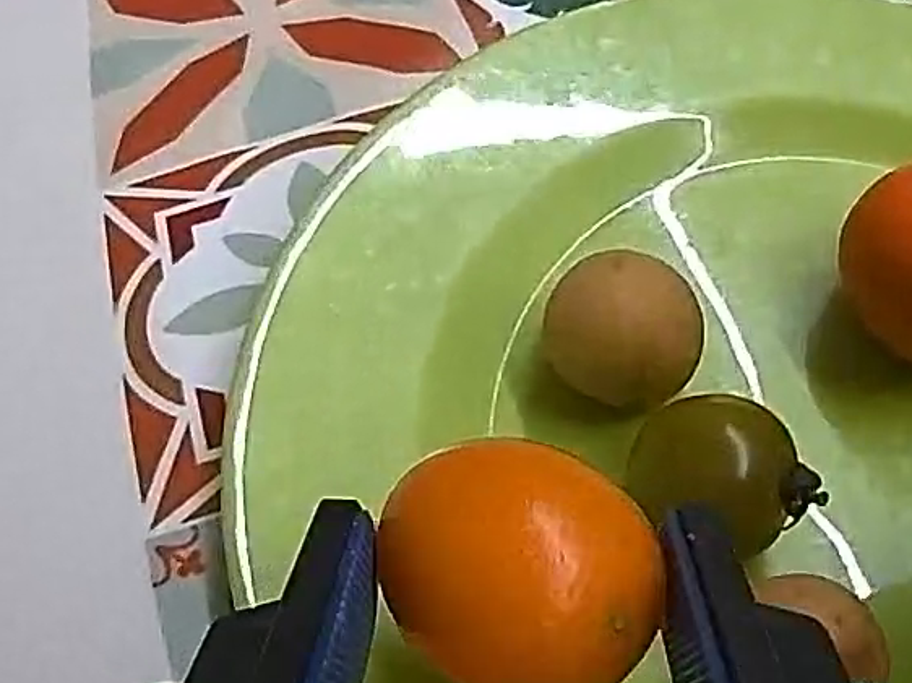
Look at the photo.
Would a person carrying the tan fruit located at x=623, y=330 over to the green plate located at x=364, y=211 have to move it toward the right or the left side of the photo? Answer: left
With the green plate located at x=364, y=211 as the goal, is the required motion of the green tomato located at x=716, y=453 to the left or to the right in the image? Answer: left
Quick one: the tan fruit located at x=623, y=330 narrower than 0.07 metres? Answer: Yes.
